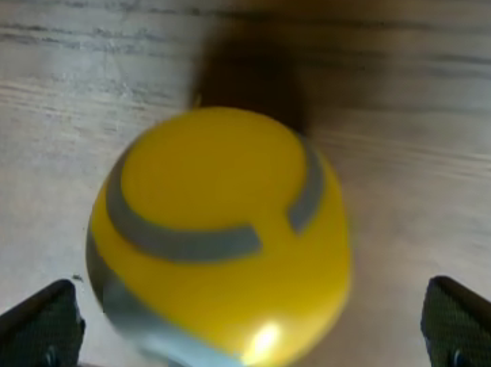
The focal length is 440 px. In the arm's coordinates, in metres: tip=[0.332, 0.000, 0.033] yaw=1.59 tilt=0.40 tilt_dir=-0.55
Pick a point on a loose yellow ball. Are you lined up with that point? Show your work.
Loose yellow ball: at (221, 233)
Where the gripper would land: (286, 167)
Gap right in the picture ≈ -0.004 m
Gap up in the picture ≈ 0.028 m (as if seen from straight overhead; perspective puts the point's pixel below the landing spot)
Picture right, in the arm's axes = (cos(yaw), sin(yaw)) = (cos(1.59), sin(1.59)) = (-0.019, 1.000)
Picture up, in the arm's axes = (-sin(yaw), cos(yaw)) = (-1.000, -0.019)
Move = gap right × picture right + gap up × picture up = -0.004 × (-0.019, 1.000) + 0.028 × (-1.000, -0.019) = (-0.028, -0.005) m
Target = tip + move = (0.332, 0.000) + (-0.028, -0.005) = (0.304, -0.005) m
Distance to move = √((-0.028)² + (-0.005)²) = 0.028 m
Lined up (within 0.02 m)? 0.028 ≥ 0.02, so no
